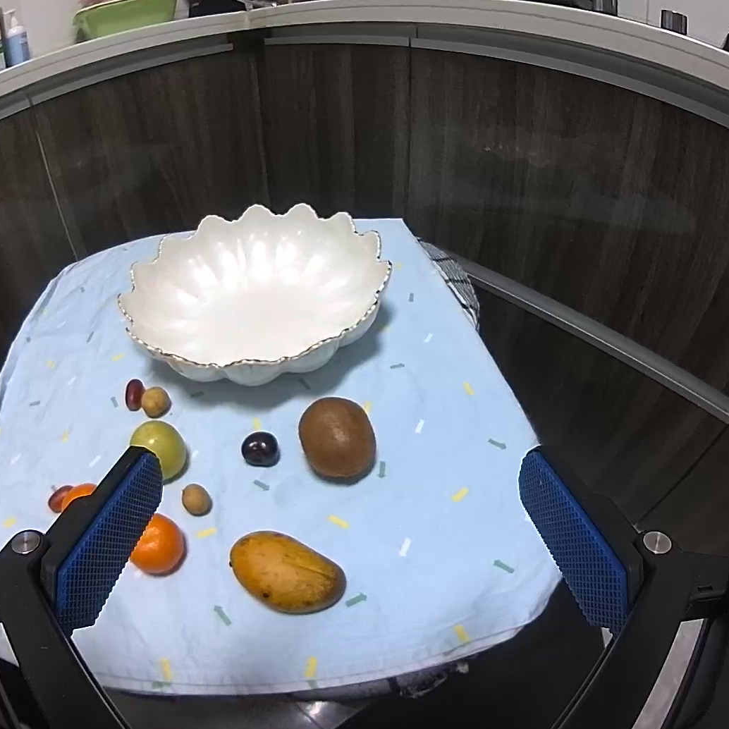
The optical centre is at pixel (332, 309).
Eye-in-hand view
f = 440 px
1. where is the kiwi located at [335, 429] relative to the camera? answer as x, y, z in mm, using x right, y down, z forward.
(-4, 76, 304)
